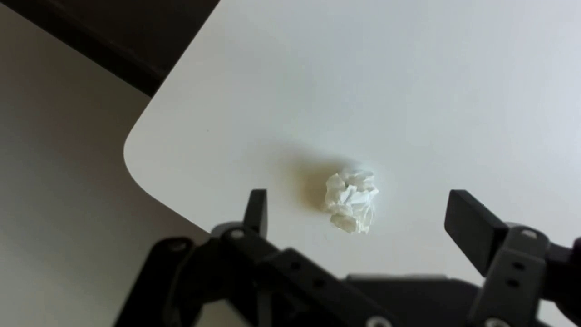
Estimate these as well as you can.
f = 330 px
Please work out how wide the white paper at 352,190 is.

It measures about 3.3 centimetres.

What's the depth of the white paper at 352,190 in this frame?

Around 22.8 centimetres.

